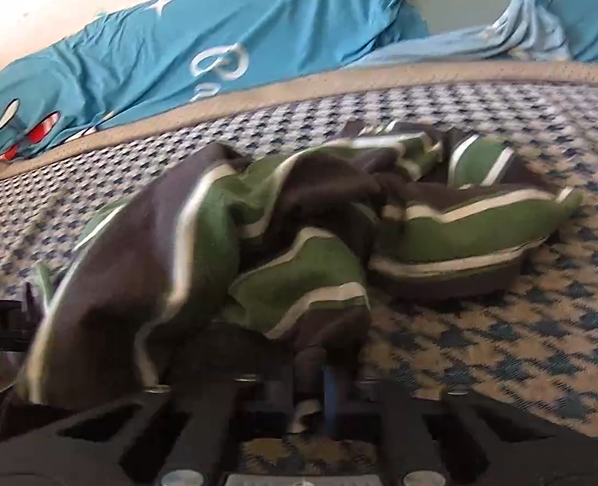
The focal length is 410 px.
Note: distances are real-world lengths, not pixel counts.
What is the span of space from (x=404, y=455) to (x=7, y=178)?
2.376 feet

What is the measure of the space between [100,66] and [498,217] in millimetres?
545

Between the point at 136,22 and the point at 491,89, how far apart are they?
45.6 cm

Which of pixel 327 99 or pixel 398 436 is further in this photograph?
pixel 327 99

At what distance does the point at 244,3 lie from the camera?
0.449 metres

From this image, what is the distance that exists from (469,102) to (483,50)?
106 mm

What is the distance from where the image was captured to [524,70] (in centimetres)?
39.0

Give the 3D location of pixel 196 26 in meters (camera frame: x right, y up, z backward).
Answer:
(-0.131, 0.278, -0.467)

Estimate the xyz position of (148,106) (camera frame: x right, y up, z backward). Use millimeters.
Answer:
(-200, 183, -504)

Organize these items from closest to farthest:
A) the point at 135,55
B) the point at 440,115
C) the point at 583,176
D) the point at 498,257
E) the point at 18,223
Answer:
the point at 498,257
the point at 583,176
the point at 440,115
the point at 18,223
the point at 135,55

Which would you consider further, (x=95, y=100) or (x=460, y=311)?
(x=95, y=100)

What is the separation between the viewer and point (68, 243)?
335 mm

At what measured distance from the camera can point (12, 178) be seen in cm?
54.2

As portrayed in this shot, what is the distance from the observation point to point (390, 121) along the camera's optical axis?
0.361 meters

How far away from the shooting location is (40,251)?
337mm

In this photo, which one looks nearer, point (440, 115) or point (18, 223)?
point (440, 115)

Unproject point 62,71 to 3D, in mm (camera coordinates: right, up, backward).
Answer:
(-354, 263, -509)

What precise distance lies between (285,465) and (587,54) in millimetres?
551

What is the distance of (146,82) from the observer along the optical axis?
500 mm

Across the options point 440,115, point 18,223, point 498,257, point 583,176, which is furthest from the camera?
point 18,223

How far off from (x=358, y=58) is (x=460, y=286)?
35.1 centimetres

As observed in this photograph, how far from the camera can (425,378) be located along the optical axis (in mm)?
165

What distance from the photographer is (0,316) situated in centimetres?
16.6
